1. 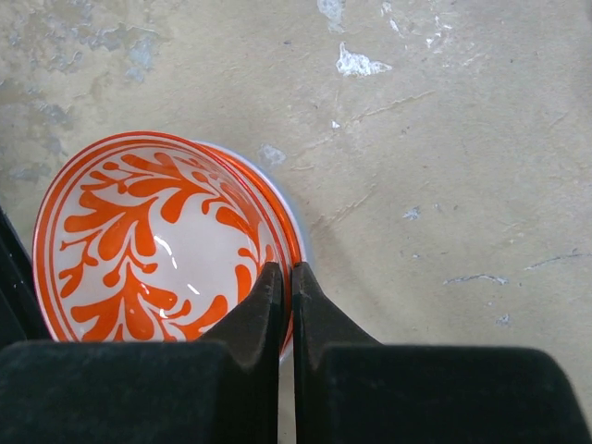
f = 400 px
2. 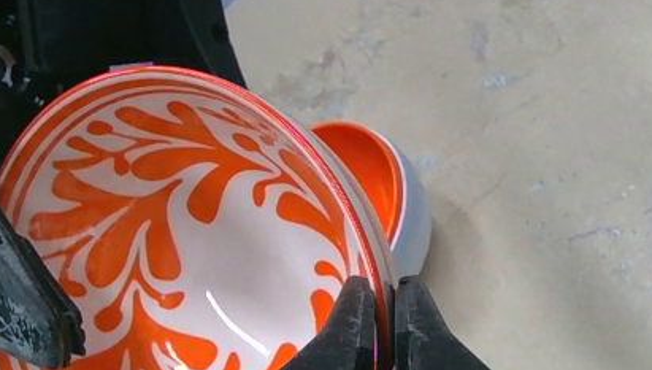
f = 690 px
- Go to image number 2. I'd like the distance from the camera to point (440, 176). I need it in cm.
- Estimated at 42.6 centimetres.
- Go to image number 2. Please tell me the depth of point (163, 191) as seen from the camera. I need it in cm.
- Roughly 19.4 centimetres from the viewpoint.
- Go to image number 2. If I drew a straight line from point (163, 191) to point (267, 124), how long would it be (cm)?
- My estimate is 5.0 centimetres.
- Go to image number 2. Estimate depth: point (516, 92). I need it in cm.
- It's roughly 41.5 centimetres from the lens.
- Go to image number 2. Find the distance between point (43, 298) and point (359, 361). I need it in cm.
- About 9.1 centimetres, straight-line.
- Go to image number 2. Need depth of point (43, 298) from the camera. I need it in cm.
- Estimated at 15.8 centimetres.
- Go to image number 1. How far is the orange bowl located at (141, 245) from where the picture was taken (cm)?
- I'd estimate 19.3 centimetres.
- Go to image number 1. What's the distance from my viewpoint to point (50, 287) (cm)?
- Approximately 17.0 centimetres.
